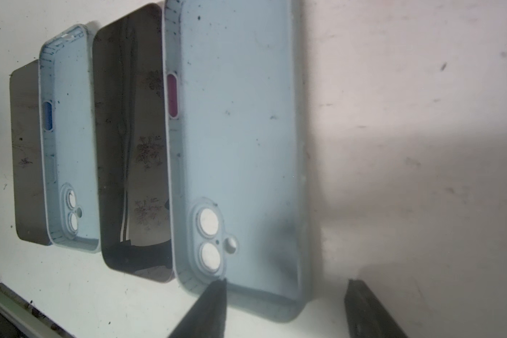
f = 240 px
fingertips—the phone case seen at (232,13) distance?
a: 21.4 inches
b: 4.7 inches
c: 10.0 inches
b
